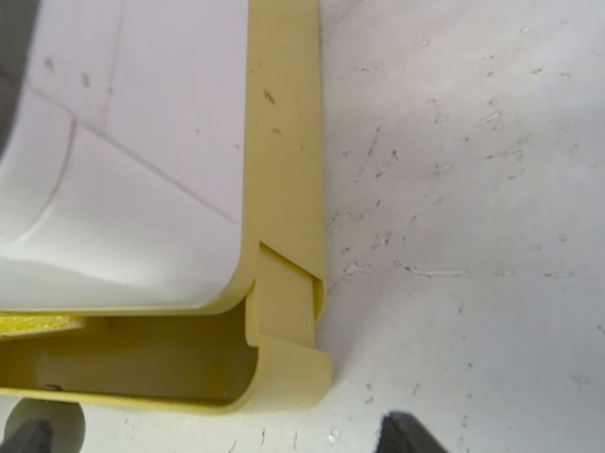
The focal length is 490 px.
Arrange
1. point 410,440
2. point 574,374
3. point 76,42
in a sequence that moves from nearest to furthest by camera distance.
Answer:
1. point 76,42
2. point 410,440
3. point 574,374

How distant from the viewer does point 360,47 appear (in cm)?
21.6

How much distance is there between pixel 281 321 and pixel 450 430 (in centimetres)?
6.4

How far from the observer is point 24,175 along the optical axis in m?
0.064

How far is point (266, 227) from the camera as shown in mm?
141

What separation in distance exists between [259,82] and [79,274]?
3.12 inches

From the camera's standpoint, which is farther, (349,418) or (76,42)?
(349,418)

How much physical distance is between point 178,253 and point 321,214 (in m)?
0.100

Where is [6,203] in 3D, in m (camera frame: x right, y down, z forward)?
(-0.042, -0.003, 0.063)

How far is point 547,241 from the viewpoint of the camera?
177 millimetres

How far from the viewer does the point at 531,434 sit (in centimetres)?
16.6

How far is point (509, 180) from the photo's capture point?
0.185 metres

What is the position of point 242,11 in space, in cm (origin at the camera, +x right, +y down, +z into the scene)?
(-1.7, -5.8, 13.6)

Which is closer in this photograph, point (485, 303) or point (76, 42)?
point (76, 42)

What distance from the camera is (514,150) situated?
186 mm

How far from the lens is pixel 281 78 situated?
16.4 centimetres

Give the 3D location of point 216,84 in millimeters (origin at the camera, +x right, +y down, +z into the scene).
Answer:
(-21, -32, 116)

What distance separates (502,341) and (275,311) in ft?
0.246

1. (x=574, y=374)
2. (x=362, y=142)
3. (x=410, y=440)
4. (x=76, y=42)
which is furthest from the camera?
(x=362, y=142)

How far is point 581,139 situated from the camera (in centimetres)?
18.1

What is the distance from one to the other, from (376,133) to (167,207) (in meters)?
0.127

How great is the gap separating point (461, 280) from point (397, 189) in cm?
3.7

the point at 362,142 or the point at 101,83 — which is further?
the point at 362,142
